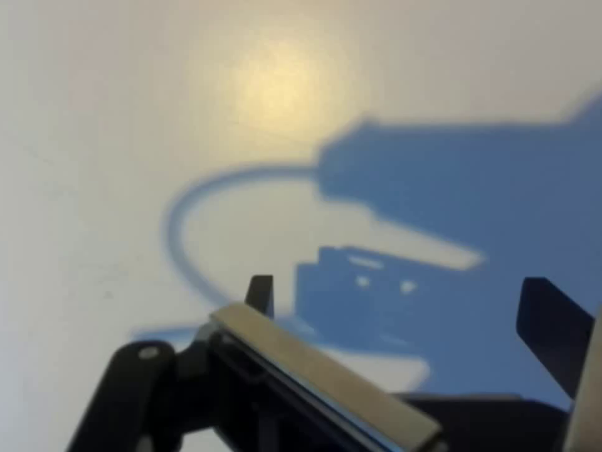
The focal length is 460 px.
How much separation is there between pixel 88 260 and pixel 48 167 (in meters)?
0.05

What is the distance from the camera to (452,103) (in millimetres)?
205

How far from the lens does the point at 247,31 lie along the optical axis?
21.2 centimetres

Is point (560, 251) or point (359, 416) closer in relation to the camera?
point (359, 416)

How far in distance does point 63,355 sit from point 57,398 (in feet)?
0.10

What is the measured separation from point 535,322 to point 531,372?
0.318 feet

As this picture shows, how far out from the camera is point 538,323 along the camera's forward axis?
147 millimetres

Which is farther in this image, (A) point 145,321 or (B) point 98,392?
(A) point 145,321

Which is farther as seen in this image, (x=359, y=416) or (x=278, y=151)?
(x=278, y=151)

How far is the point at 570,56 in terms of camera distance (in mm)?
193

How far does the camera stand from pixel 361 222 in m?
0.22

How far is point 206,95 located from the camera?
0.22 metres

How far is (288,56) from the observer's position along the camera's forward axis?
0.21 metres

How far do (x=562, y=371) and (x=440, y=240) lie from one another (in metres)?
0.09

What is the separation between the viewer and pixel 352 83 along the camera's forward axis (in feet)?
0.69

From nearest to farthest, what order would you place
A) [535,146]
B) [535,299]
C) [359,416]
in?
[359,416] → [535,299] → [535,146]

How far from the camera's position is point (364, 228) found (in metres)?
0.22

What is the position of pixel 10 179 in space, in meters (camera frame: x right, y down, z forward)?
(-0.154, -0.025, 0.248)

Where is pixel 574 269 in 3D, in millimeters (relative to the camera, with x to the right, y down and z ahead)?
(128, 20, 213)

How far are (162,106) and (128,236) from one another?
0.07 meters

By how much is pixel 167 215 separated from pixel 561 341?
0.18 m

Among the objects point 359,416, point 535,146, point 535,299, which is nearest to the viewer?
point 359,416

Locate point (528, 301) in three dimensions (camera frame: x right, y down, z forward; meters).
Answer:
(0.077, 0.025, 0.153)
